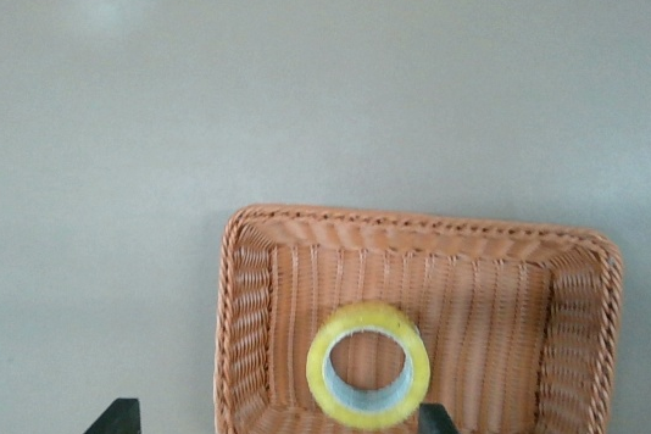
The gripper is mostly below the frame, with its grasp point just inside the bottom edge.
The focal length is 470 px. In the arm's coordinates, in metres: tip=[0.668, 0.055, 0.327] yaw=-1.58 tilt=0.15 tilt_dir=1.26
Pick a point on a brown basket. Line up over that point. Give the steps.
Brown basket: pixel (513, 302)
Going straight down, the gripper lands at: (346, 297)
Gap right in the picture ≈ 0.162 m
Gap up in the picture ≈ -0.006 m
Picture right, in the arm's axes = (cos(yaw), sin(yaw)) = (cos(-1.58), sin(-1.58)) = (-0.009, -1.000)
Picture up, in the arm's axes = (-sin(yaw), cos(yaw)) = (1.000, -0.009)
Move = gap right × picture right + gap up × picture up = 0.162 × (-0.009, -1.000) + (-0.006) × (1.000, -0.009) = (-0.007, -0.162) m
Goal = tip + move = (0.668, 0.055) + (-0.007, -0.162) = (0.661, -0.107) m
Length of the move = √((-0.007)² + (-0.162)²) = 0.162 m
Already lined up (within 0.02 m)? 0.162 ≥ 0.02, so no
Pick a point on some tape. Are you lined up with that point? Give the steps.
Tape: pixel (359, 409)
Going straight down, the gripper lands at: (346, 297)
Gap right in the picture ≈ 0.014 m
Gap up in the picture ≈ -0.099 m
Picture right, in the arm's axes = (cos(yaw), sin(yaw)) = (cos(-1.58), sin(-1.58)) = (-0.009, -1.000)
Picture up, in the arm's axes = (-sin(yaw), cos(yaw)) = (1.000, -0.009)
Move = gap right × picture right + gap up × picture up = 0.014 × (-0.009, -1.000) + (-0.099) × (1.000, -0.009) = (-0.099, -0.013) m
Goal = tip + move = (0.668, 0.055) + (-0.099, -0.013) = (0.569, 0.042) m
Length of the move = √((-0.099)² + (-0.013)²) = 0.100 m
Lined up (within 0.02 m)? 0.100 ≥ 0.02, so no
